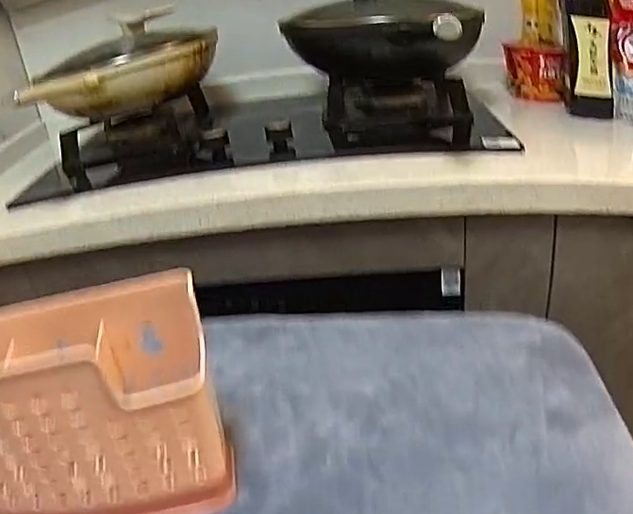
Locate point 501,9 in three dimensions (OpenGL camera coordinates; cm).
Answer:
(40.0, 53.6, -112.1)

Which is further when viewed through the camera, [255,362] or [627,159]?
[627,159]

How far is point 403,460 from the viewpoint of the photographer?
386mm

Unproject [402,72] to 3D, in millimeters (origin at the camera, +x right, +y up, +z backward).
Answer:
(134, 280, -844)

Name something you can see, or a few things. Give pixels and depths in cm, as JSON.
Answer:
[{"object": "blue mat", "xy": [447, 480], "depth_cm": 36.7}]

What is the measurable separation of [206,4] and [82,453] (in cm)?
106.1

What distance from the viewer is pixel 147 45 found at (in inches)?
34.42

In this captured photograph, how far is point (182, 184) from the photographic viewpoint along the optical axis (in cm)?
77.4

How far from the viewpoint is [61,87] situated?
0.746 metres

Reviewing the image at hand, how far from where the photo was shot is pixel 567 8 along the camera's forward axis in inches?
33.62

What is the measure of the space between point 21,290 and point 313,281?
0.424 meters

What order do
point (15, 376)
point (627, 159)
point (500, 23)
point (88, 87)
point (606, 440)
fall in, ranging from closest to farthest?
1. point (15, 376)
2. point (606, 440)
3. point (627, 159)
4. point (88, 87)
5. point (500, 23)

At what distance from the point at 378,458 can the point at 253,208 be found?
39.2cm

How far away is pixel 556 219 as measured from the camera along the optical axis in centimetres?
70.4

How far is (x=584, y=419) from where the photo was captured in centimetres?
40.4

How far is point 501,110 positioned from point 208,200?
56.0cm

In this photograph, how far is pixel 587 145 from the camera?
2.602 ft

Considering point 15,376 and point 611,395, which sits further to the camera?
point 611,395
